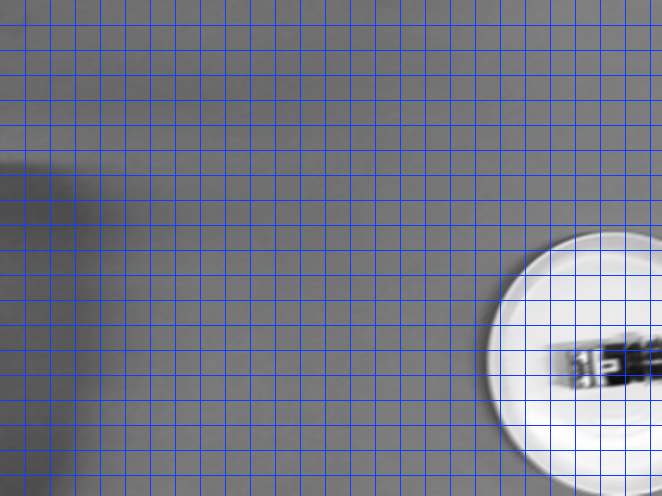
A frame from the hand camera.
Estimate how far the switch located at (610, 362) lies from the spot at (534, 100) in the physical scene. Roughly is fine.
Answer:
8 in.
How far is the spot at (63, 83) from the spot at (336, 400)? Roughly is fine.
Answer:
12 in.
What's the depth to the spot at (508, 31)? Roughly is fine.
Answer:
25 in.
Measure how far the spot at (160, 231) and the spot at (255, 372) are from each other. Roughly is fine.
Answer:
5 in.
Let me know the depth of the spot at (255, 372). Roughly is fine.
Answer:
24 in.
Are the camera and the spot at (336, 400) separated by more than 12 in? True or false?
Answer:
True.
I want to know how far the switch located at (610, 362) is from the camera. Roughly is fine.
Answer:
22 in.
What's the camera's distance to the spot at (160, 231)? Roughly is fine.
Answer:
25 in.
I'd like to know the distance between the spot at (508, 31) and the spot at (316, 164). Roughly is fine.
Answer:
7 in.
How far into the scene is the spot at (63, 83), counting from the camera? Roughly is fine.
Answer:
26 in.
